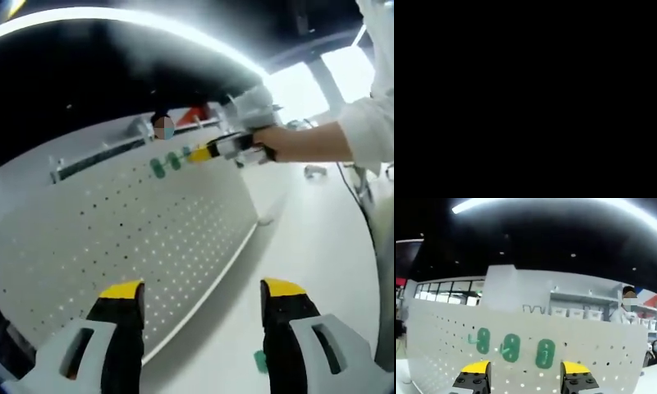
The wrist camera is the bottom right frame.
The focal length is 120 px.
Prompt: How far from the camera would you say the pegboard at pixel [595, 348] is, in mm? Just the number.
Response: 134

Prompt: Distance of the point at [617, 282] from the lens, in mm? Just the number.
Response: 2361

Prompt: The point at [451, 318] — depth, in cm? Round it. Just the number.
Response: 20

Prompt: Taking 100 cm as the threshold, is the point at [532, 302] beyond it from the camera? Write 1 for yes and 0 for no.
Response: 1

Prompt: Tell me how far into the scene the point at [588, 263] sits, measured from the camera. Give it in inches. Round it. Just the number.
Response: 91

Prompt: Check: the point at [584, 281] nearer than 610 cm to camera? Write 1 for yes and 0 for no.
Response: 1

